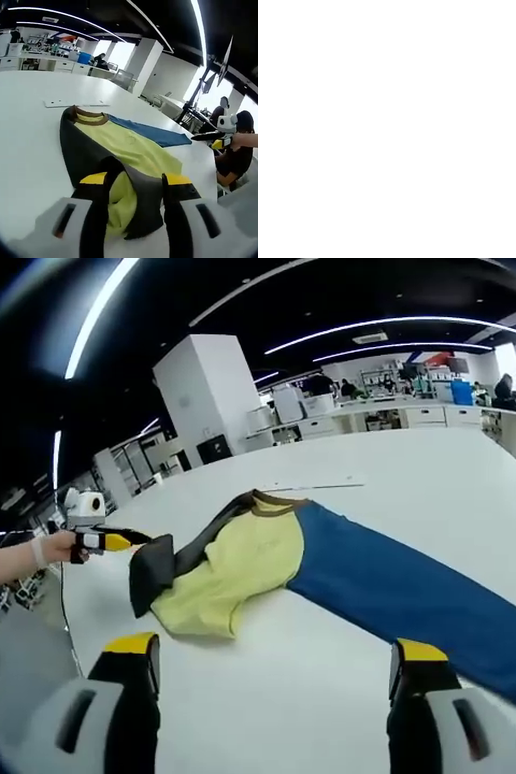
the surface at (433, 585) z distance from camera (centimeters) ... 16.8
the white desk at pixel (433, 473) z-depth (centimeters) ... 36.7
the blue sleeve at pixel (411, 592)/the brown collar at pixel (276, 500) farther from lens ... brown collar
